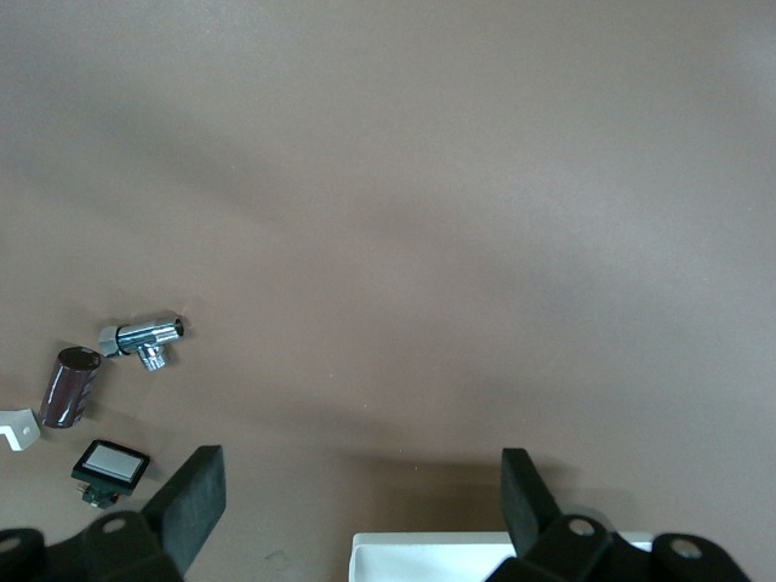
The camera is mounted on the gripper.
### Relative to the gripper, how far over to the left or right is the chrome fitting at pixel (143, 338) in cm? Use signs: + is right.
-18.0

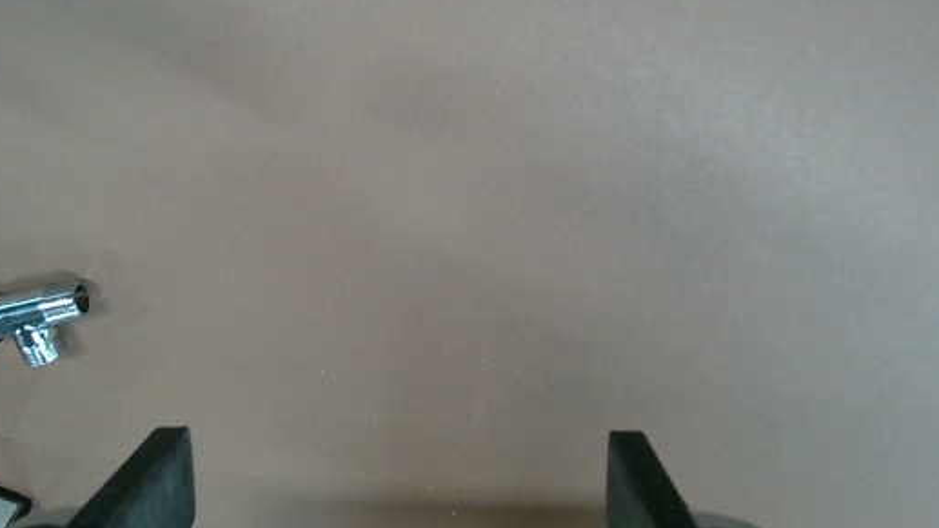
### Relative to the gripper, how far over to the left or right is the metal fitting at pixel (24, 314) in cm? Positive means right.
-19.2

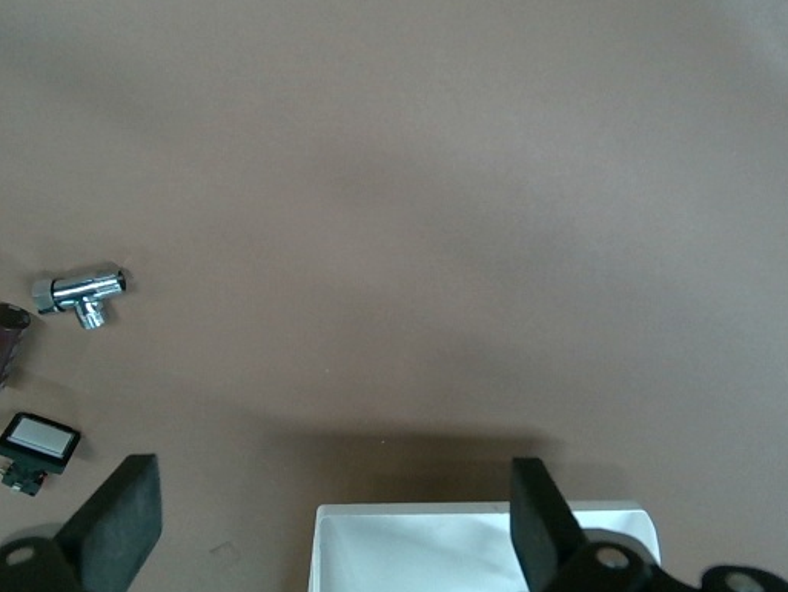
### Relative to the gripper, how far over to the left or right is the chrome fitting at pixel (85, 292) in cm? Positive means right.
-18.7

